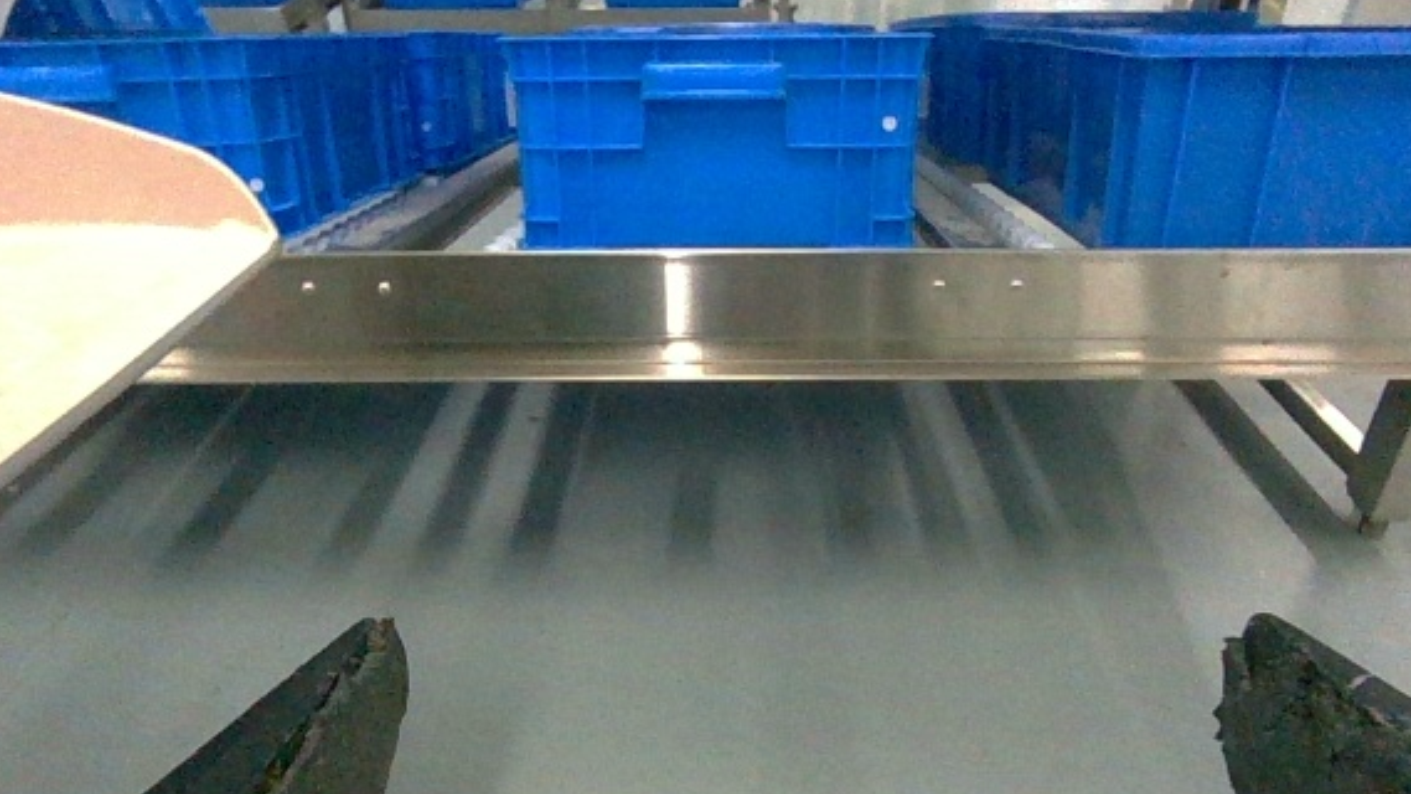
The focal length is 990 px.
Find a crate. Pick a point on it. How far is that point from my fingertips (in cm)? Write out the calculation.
Where the fingertips would meet: at (803, 676), depth ~ 10.1 cm
Crate: at (717, 135), depth ~ 73.3 cm
Ahead = object depth - fingertip depth = 73.3 - 10.1 = 63.2 cm
Right of the fingertips ~ -0.7 cm
Down from the fingertips ~ -25.9 cm
Straight-line distance = sqrt(ahead**2 + right**2 + down**2) = sqrt(63.2**2 + (-0.7)**2 + (-25.9)**2) = 68.3 cm
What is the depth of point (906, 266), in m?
0.716
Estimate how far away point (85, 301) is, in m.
0.308
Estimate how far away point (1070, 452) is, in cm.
114.2
